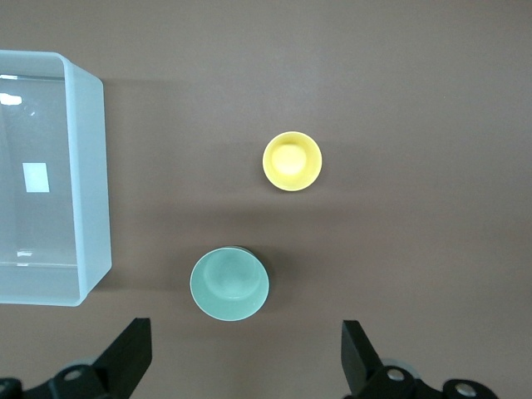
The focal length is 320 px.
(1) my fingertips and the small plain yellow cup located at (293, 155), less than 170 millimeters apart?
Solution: no
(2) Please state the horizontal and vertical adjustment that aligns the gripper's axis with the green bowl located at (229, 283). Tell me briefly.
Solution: Move 55 millimeters left and 104 millimeters down.
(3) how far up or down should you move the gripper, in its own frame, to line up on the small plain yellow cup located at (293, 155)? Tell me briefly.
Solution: Move the gripper 105 millimeters up.
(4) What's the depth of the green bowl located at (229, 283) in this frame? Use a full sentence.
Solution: Measured from the camera, the green bowl located at (229, 283) is 539 millimeters away.
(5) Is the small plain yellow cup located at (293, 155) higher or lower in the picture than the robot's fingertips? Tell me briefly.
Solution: In the picture, the small plain yellow cup located at (293, 155) appears higher than the robot's fingertips.
